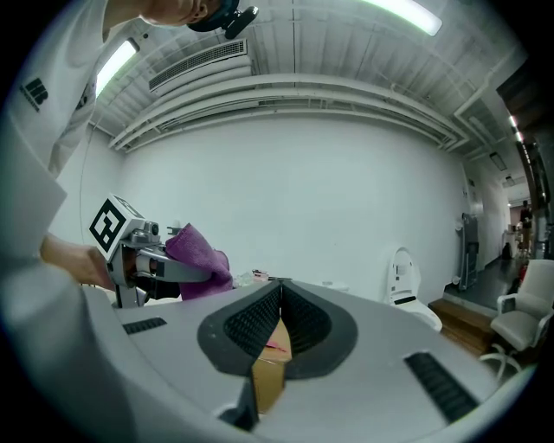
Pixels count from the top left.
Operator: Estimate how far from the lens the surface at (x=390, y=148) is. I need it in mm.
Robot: 1247
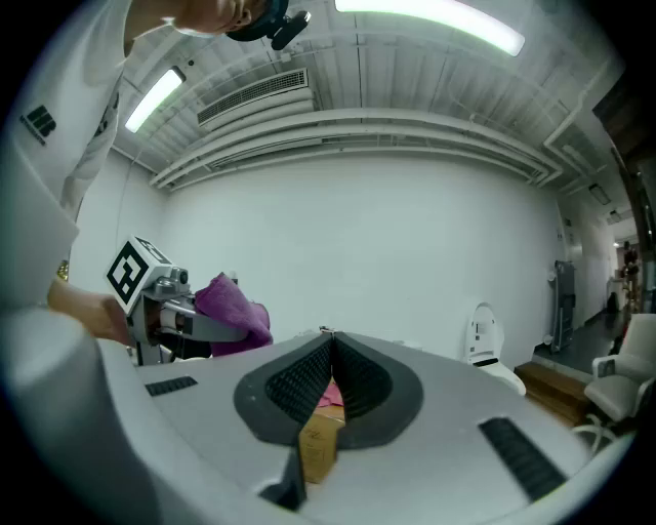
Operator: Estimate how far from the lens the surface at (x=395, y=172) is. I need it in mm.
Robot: 1450
